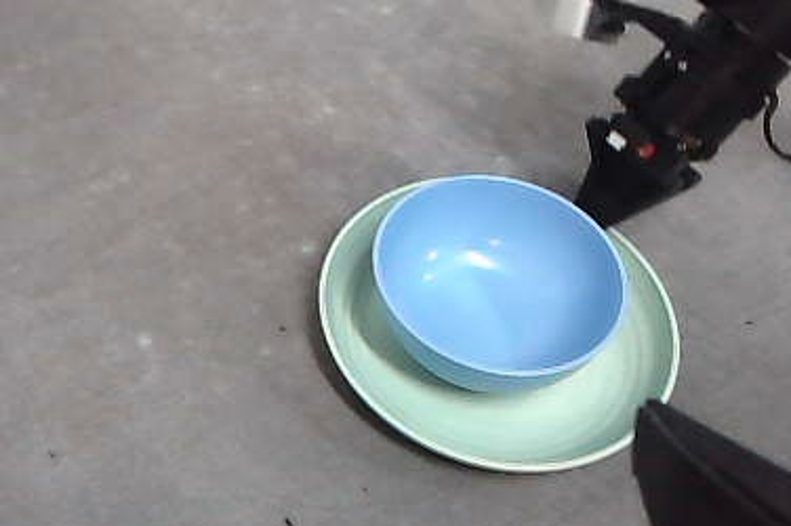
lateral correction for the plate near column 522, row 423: right
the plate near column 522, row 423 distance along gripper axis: 329 mm
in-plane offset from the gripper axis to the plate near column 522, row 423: 125 mm right; 217 mm down
